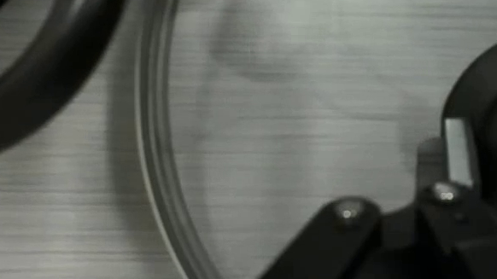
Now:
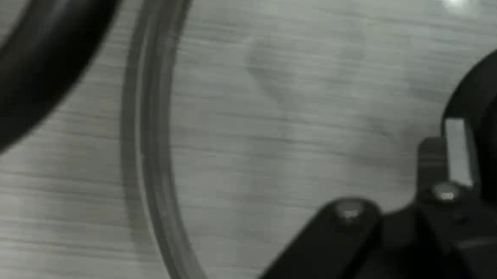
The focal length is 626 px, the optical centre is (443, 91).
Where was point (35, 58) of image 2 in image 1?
[58, 46]
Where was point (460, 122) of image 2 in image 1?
on the gripper
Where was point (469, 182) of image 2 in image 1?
on the gripper
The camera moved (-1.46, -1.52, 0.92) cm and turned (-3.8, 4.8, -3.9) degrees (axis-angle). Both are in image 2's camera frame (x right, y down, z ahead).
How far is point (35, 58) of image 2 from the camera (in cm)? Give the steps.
Same point in image 1: (58, 46)
Lens distortion: small
Corrected for the turn = (58, 46) rotated by (3.8, -4.8, 3.9) degrees = (-16, -30)
Disparity in y = -30 - 58 = -88 px
Pixels from centre = -30 - 91 = -121 px
Depth = (focal length · move down - pixels from centre · move ahead) / disparity = (626 · (-1.52) - (-121) · 0.92) / (-88) = (-951.52 - (-111.32)) / (-88) = -840.2 / (-88) = 9.5 cm
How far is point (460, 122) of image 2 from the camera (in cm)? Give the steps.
Same point in image 1: it moves with the camera, so can't triangulate
Estimated depth ≈ 16.2 cm
